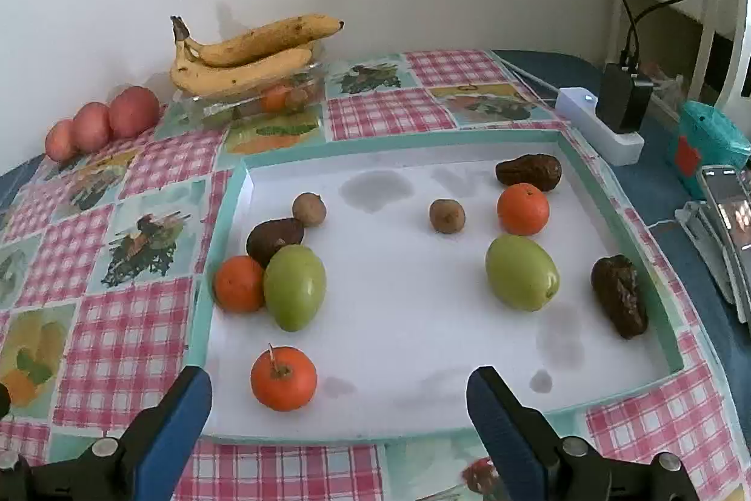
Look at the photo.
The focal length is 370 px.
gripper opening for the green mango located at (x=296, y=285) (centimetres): 4
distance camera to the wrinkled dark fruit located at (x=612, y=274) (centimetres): 18
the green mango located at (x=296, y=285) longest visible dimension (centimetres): 5
